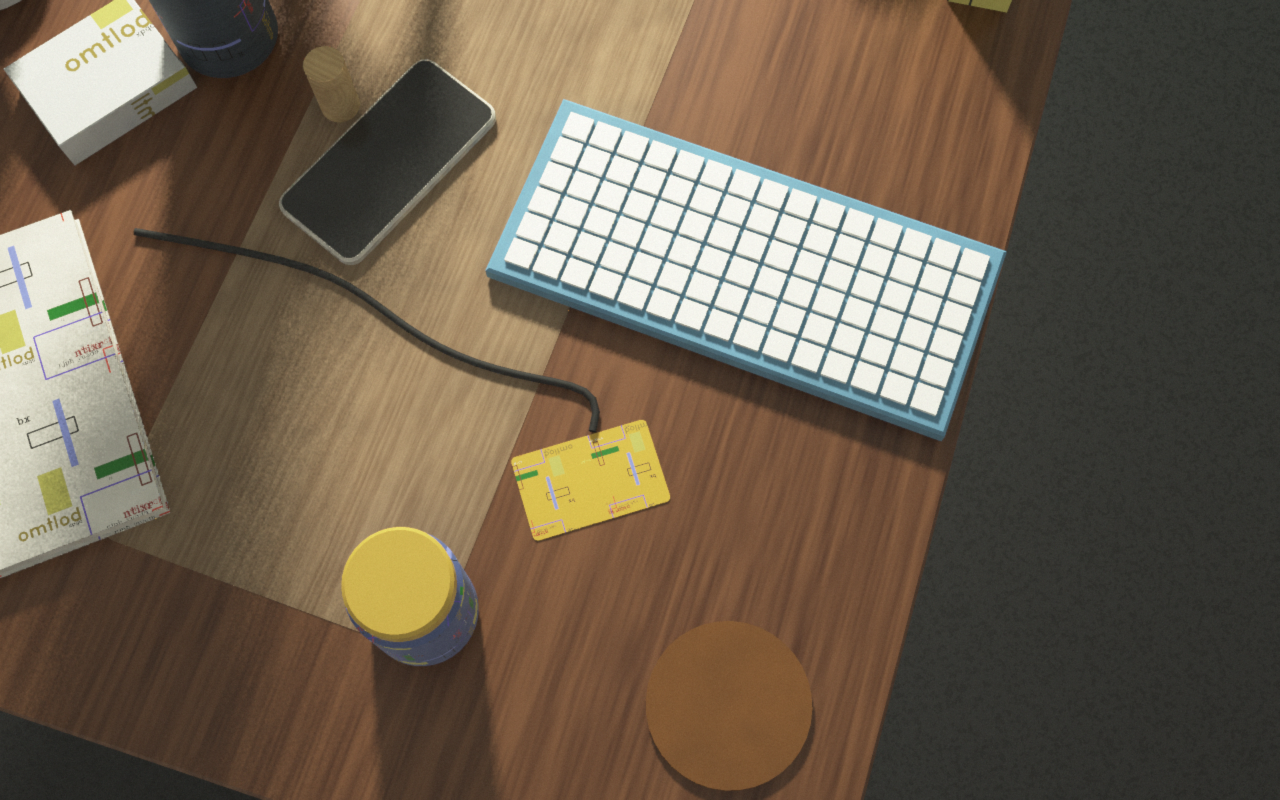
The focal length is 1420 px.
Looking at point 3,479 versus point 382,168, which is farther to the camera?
point 382,168

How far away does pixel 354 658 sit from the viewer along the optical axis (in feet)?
2.73

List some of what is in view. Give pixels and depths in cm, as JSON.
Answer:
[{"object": "cylinder", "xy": [331, 83], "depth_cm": 89.2}, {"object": "box", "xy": [100, 78], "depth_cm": 91.8}]

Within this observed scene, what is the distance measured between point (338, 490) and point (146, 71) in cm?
30.6

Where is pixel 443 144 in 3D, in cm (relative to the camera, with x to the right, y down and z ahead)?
(-12.8, -16.6, 92.3)

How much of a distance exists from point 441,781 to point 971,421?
3.598 feet

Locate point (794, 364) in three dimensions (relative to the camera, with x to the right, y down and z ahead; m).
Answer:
(0.094, -0.022, 0.867)

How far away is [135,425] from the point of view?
86.0 centimetres

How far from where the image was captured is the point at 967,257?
88.7 centimetres

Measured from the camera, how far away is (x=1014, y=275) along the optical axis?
5.951ft

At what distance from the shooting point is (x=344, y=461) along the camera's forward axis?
2.844ft

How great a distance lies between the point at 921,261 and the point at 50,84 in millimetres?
569

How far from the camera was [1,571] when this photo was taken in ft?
2.76

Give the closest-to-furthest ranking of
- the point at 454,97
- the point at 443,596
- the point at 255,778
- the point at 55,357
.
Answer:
the point at 443,596
the point at 255,778
the point at 55,357
the point at 454,97

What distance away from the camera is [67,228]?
0.90 meters

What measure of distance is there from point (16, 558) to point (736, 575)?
1.390 feet

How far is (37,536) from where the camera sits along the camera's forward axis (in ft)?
2.75

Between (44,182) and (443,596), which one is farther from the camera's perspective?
(44,182)
